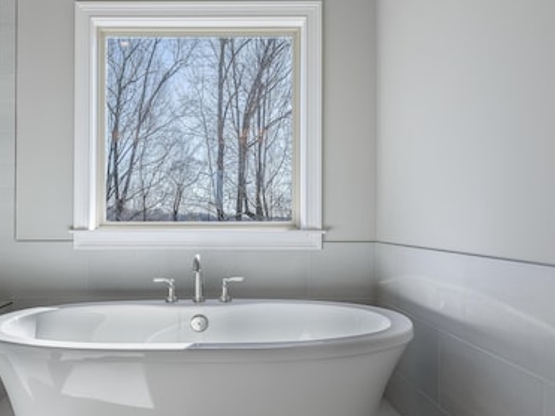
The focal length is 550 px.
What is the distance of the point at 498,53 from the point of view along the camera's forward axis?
1812mm

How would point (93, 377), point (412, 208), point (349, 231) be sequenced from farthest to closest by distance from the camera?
point (349, 231) → point (412, 208) → point (93, 377)

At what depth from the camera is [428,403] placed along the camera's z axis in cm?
231

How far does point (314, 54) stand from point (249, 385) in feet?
6.05

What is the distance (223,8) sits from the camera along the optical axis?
282cm

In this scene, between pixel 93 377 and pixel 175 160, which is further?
pixel 175 160

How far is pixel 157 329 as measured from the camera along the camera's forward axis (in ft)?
8.23

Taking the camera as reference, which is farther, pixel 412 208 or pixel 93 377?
pixel 412 208

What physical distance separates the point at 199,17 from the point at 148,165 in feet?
2.66

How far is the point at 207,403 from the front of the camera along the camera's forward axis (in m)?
1.61

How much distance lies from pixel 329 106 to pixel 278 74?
35 centimetres

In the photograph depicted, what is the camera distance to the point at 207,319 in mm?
2536

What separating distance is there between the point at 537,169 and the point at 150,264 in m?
1.81

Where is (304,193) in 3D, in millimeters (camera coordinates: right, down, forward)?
(132, -73, 2913)

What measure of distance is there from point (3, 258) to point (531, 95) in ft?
7.91

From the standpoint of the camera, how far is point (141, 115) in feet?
9.61

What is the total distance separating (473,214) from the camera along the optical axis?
195cm

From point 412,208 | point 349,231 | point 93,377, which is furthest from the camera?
point 349,231

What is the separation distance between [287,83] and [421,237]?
1166 millimetres

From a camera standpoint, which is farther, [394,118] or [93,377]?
[394,118]

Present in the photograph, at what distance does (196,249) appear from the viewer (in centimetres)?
279

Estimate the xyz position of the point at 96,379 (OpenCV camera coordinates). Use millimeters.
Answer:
(-528, 500, 1554)

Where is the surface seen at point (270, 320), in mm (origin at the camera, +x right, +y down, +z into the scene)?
(-40, 529, 2591)
